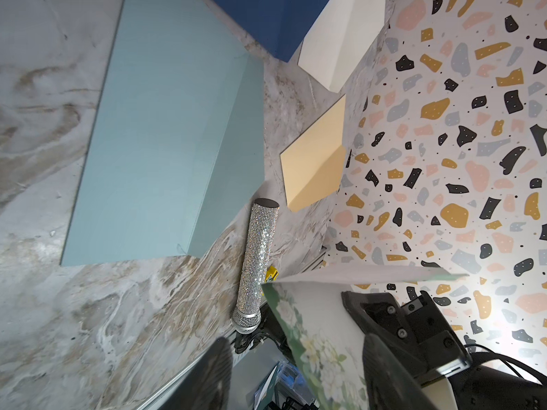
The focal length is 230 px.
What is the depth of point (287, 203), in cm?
43.3
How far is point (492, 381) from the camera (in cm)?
21.0
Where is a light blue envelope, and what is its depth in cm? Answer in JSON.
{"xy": [172, 176], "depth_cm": 22.2}
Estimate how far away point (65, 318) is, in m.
0.192
